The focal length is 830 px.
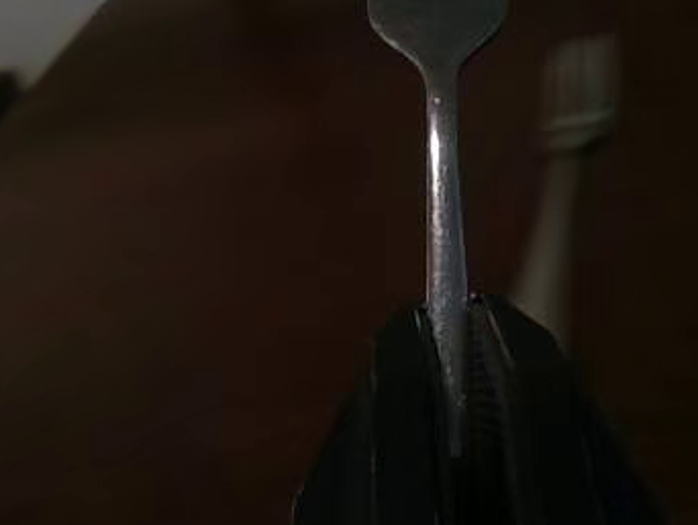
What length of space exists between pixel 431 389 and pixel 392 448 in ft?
0.035

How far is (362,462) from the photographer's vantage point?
0.252 feet

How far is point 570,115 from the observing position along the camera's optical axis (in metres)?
0.297

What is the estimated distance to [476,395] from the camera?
0.304ft

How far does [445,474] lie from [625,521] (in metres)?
0.016

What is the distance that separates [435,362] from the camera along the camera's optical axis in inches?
3.66

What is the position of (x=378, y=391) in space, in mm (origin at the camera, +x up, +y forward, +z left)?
(-13, 85, -3)

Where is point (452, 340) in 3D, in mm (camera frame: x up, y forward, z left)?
(-9, 102, -13)

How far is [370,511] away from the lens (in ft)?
0.232

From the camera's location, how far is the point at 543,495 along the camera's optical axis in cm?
7.3

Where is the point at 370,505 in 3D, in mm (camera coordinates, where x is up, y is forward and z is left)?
(-21, 71, -2)

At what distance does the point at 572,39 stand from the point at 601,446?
291 millimetres

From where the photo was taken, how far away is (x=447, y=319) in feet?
0.344

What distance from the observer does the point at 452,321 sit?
104 millimetres

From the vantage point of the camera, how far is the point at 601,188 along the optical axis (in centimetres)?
26.0
